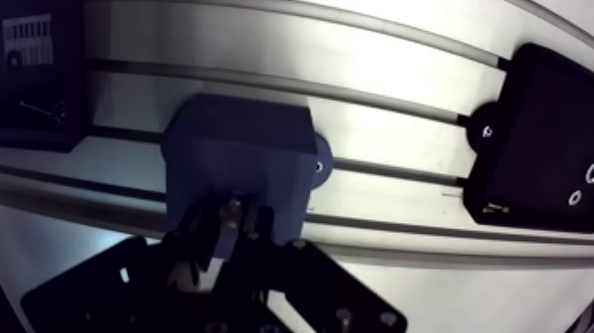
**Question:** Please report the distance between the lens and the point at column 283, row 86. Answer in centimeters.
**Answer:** 22.6 cm.

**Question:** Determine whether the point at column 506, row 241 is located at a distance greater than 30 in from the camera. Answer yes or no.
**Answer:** No.

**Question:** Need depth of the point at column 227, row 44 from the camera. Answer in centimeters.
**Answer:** 20.6 cm.

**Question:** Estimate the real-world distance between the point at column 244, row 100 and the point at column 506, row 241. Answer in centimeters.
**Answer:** 27.6 cm.

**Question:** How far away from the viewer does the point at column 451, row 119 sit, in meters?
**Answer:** 0.243 m.

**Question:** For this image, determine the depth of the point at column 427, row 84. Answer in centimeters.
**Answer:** 22.2 cm.

